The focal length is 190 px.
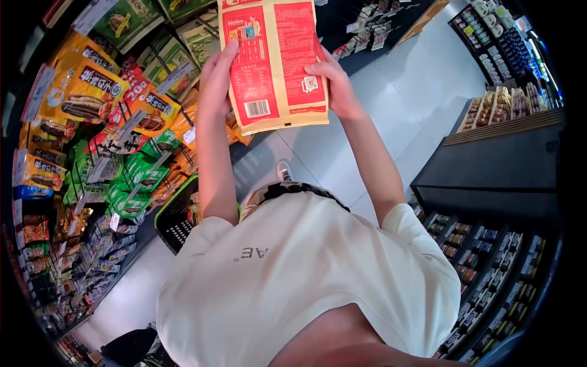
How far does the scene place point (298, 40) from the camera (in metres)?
0.216

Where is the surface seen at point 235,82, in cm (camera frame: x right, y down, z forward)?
(-6.9, -12.9, 24.2)

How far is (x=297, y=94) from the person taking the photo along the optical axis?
0.817 ft

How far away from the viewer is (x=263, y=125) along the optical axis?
0.953 feet

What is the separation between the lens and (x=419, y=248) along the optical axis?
0.660ft

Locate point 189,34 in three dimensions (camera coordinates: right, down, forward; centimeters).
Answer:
(-27.2, -39.8, 37.9)

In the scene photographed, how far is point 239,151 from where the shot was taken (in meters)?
1.300

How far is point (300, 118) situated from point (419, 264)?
27.6 centimetres

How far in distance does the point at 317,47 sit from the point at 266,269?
307 millimetres

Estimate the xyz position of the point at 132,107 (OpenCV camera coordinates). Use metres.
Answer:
(-0.454, -0.197, 0.401)

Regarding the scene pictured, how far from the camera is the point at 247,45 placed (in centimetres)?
21.5

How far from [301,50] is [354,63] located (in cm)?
142.2

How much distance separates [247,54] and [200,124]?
0.124 m

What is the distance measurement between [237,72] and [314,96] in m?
0.116

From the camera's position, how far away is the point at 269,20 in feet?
0.672

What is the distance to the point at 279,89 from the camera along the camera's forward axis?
24.4 cm

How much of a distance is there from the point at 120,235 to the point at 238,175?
3.718 ft

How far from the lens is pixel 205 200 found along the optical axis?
0.315m
